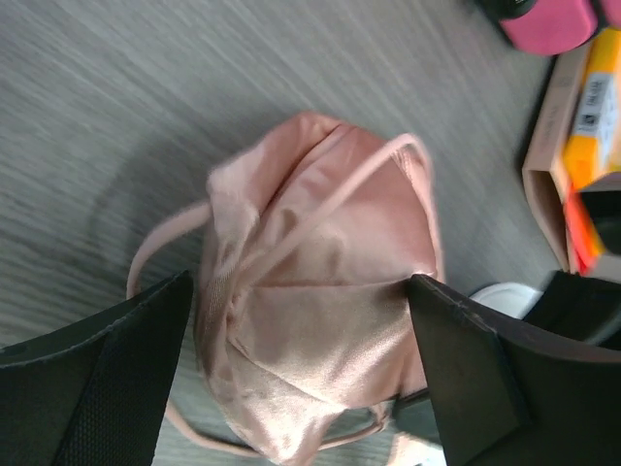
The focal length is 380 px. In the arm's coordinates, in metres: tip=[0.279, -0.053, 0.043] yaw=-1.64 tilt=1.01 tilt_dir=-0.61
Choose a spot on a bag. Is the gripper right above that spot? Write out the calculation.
Bag: at (320, 222)
Spot straight below the gripper: (302, 281)
Error right in the image ≈ -0.004 m
Error up in the image ≈ 0.024 m
Image right, in the arm's axes = (cos(yaw), sin(yaw)) = (cos(-1.64), sin(-1.64)) = (-0.069, -0.998)
Image up, in the arm's axes = (-sin(yaw), cos(yaw)) = (0.998, -0.069)
Move = error right × image right + error up × image up = -0.004 × (-0.069, -0.998) + 0.024 × (0.998, -0.069) = (0.024, 0.002) m
New position = tip + move = (0.279, -0.053) + (0.024, 0.002) = (0.303, -0.051) m
Length of the move = √(0.024² + 0.002²) = 0.024 m
Lined up (within 0.02 m)? 0.024 ≥ 0.02, so no
